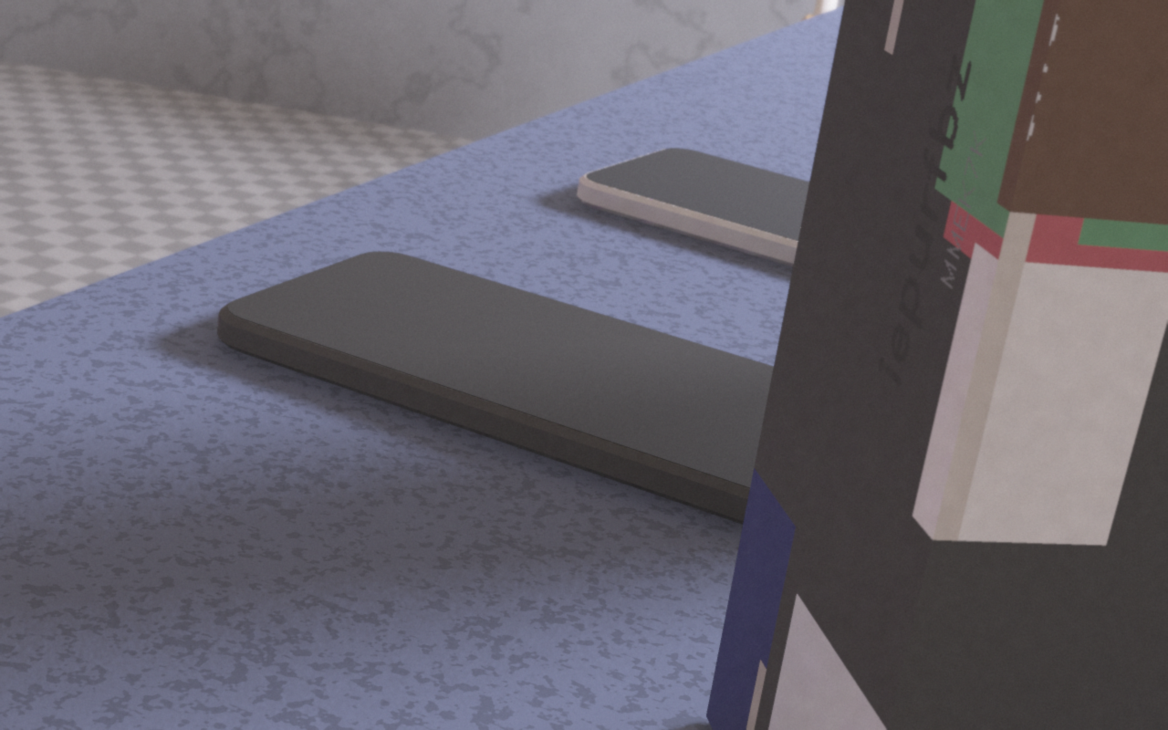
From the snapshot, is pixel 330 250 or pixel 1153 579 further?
pixel 330 250

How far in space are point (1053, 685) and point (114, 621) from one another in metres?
0.154

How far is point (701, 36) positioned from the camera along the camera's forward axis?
3.310m

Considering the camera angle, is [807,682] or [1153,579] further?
[807,682]

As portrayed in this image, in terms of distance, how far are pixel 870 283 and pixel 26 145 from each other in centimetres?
290.0

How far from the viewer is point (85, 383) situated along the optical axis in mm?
389

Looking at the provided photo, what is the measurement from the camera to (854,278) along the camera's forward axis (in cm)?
24.7

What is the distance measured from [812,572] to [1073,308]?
2.46 inches

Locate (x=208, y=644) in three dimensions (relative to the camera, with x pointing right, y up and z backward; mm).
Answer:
(-62, -46, -297)

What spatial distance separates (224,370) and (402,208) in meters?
0.149

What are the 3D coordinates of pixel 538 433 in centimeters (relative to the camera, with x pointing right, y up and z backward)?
(-1.0, -1.5, -38.5)

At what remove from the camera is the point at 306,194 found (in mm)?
2925

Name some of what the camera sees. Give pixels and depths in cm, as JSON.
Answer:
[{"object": "phone", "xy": [520, 372], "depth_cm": 40.9}]

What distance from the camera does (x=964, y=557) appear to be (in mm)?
221

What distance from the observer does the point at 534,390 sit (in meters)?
0.401

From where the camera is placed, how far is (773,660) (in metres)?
0.269

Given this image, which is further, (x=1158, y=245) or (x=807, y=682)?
(x=807, y=682)

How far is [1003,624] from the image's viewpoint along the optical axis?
0.226 metres
